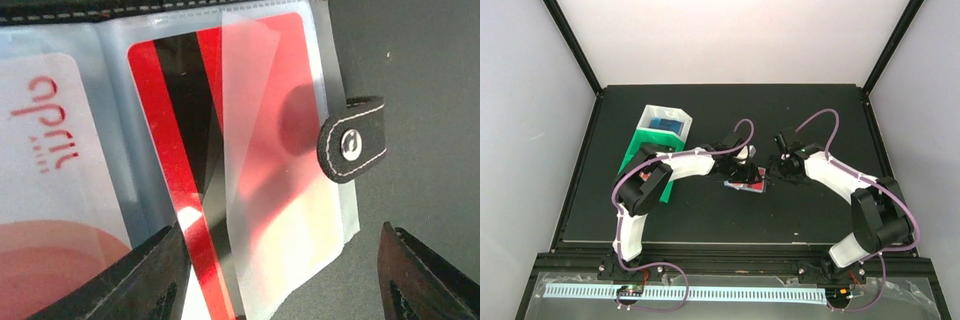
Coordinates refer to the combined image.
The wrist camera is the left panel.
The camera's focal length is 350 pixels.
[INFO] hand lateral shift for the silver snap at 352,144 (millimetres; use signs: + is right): 20
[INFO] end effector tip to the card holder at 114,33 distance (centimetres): 6.8
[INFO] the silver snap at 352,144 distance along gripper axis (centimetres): 2.1
